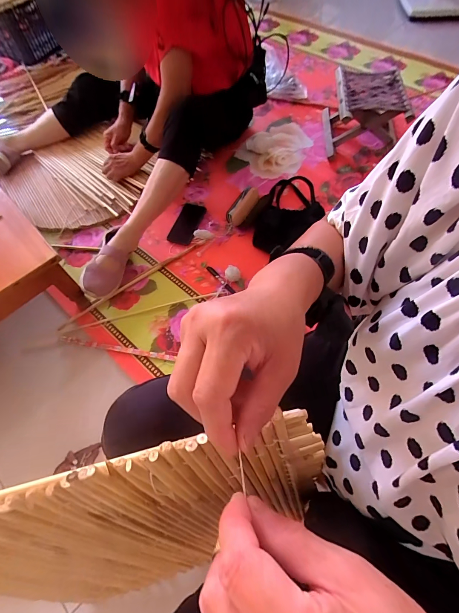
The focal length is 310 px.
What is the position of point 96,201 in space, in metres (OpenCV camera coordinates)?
(-0.428, -0.338, 1.008)

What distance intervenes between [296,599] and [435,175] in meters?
0.269

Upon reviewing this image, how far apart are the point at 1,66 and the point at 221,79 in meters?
1.062

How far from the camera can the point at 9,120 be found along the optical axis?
47.37 inches

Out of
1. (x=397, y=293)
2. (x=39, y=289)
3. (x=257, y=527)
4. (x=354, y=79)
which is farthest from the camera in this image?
(x=354, y=79)

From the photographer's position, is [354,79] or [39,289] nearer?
[39,289]

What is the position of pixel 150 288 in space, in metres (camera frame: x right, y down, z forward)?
(-0.230, -0.052, 0.904)

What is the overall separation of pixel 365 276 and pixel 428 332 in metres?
0.096

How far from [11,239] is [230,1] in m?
1.105

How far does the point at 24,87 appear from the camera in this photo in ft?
4.243

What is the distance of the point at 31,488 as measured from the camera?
26.8 cm

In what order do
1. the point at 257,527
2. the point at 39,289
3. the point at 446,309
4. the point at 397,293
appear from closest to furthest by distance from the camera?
the point at 257,527 → the point at 446,309 → the point at 397,293 → the point at 39,289

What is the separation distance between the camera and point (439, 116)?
22.9 cm

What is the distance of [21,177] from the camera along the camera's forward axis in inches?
42.90

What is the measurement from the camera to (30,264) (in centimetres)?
69.0

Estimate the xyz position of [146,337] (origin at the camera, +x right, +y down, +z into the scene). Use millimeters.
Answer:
(-227, 85, 851)

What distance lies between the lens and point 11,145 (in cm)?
107.0

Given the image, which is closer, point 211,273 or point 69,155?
point 211,273

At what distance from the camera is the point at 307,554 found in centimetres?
14.5

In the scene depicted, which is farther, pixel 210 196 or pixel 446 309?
pixel 210 196

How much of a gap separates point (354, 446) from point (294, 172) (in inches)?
39.26

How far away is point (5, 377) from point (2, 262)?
0.377 meters

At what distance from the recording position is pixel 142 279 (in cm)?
91.6
